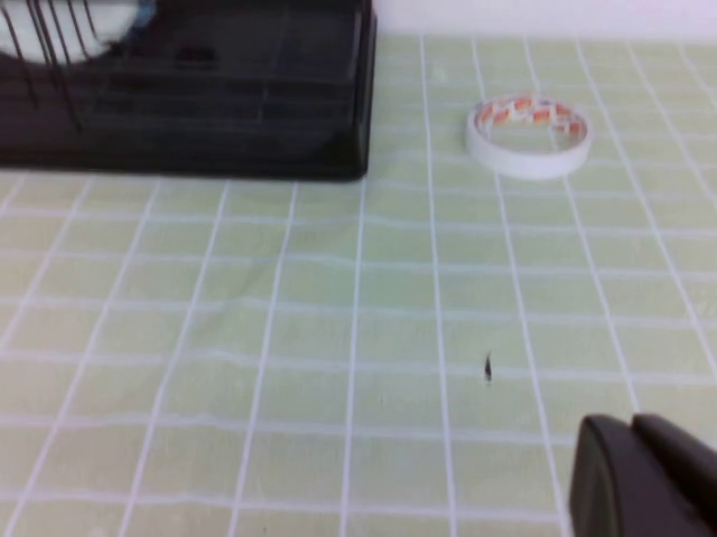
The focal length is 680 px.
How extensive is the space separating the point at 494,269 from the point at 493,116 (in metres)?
0.18

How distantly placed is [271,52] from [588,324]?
1.171 ft

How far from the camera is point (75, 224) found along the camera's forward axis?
45.9cm

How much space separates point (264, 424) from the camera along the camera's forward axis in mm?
346

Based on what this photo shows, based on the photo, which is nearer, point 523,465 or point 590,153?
point 523,465

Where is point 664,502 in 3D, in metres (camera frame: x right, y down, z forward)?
(0.039, 0.028, 0.087)

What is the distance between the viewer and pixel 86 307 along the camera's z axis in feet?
1.32

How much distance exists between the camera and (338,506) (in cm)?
31.6

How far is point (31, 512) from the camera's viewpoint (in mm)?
310

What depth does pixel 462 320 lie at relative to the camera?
401mm

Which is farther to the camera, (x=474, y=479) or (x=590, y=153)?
(x=590, y=153)

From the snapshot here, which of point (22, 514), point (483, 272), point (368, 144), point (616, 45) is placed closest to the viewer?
point (22, 514)

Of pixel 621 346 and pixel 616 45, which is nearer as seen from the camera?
pixel 621 346

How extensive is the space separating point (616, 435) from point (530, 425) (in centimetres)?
25.5

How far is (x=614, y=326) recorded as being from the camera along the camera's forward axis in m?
0.40

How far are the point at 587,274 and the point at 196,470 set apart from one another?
26.4 centimetres

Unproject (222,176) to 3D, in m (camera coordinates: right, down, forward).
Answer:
(-0.098, -0.079, 0.500)

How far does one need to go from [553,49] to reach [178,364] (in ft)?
1.59

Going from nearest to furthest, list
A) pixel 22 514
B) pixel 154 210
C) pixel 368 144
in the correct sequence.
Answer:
pixel 22 514
pixel 154 210
pixel 368 144

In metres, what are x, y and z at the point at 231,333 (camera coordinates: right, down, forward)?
(-0.071, 0.029, 0.388)

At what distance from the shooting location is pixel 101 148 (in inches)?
19.53

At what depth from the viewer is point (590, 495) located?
108mm
